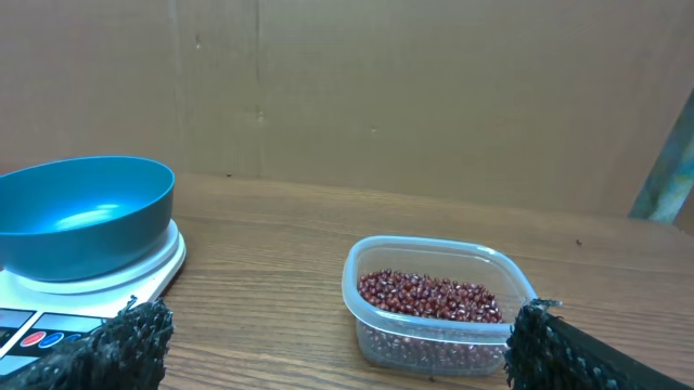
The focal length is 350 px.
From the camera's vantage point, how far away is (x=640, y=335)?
357mm

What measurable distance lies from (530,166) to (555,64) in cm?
16.1

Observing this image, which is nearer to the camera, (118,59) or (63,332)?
(63,332)

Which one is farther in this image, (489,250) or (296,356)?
(489,250)

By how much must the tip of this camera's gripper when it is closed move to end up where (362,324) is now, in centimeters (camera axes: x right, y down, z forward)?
(1.5, 6.8, 18.0)

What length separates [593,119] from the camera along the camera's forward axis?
0.545 m

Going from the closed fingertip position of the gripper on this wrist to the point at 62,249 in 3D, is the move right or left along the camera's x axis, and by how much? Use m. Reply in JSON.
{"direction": "left", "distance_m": 0.224}

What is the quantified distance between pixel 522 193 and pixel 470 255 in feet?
1.076

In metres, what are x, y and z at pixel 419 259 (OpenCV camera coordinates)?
(0.075, 0.066, 0.351)

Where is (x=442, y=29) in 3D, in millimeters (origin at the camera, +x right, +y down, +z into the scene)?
(144, -239, 512)

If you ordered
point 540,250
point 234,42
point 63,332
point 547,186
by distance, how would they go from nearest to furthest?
point 63,332 < point 540,250 < point 234,42 < point 547,186

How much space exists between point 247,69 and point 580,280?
558mm

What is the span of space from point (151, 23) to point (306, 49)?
0.812ft

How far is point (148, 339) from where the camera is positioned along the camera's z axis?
84mm

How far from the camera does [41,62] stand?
58.9 cm

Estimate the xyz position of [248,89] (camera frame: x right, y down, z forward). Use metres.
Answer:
(-0.156, -0.170, 0.576)

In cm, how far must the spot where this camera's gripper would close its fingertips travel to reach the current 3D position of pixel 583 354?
5.4

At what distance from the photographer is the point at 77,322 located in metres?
0.291

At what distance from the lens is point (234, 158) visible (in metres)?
0.631

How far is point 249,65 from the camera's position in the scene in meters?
0.560

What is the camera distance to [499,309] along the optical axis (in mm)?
322

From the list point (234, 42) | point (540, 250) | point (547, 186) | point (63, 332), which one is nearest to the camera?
point (63, 332)

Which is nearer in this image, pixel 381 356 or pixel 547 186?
pixel 381 356

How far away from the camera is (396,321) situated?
0.253 metres

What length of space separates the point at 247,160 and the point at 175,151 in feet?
0.443

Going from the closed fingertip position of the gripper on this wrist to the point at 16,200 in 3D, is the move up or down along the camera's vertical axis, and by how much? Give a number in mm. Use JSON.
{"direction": "up", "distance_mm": 27}

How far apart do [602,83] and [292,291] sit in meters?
0.538
